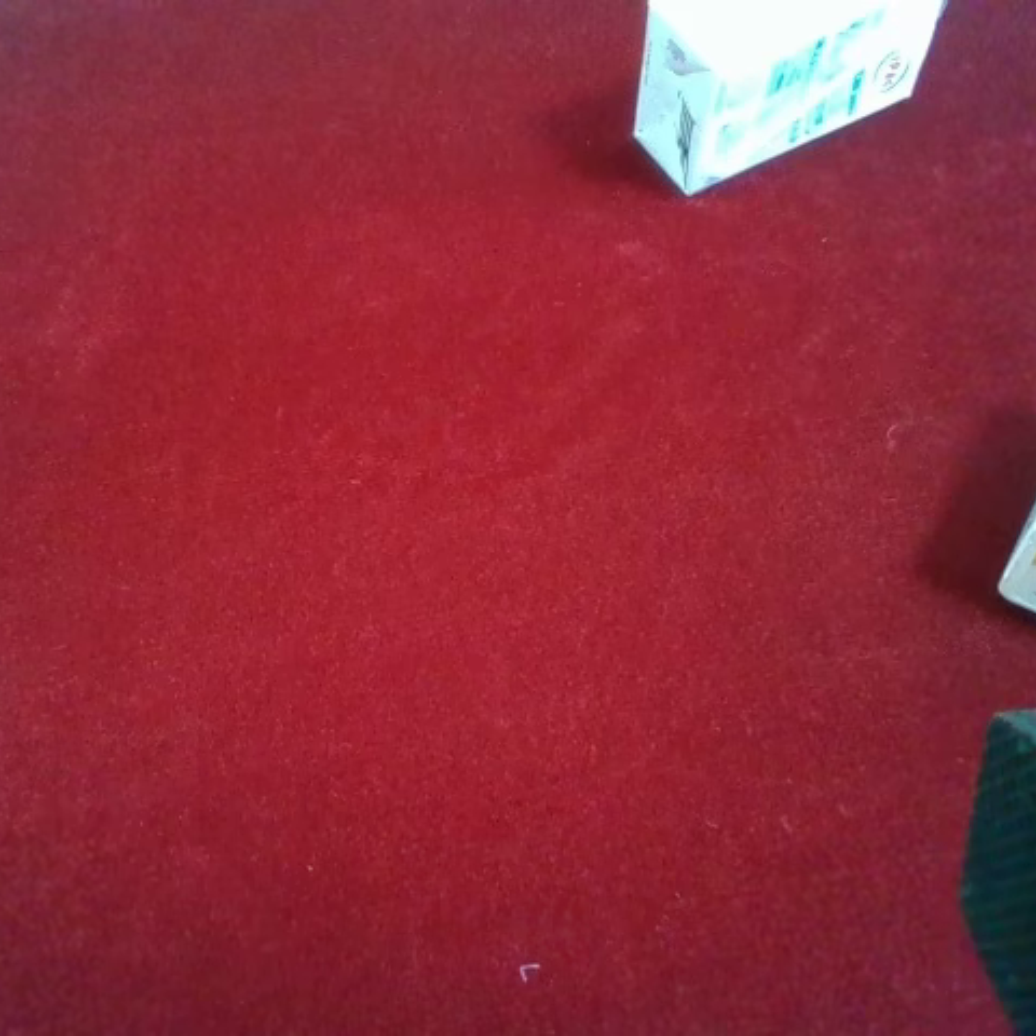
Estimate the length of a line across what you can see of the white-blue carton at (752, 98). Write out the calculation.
Physical size ≈ 11.4 cm
Edges: (637, 98), (907, 98)
Apparent size = 907 − 637 = 270 px
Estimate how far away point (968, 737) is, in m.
0.38
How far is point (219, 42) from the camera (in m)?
0.59
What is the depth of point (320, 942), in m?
0.36
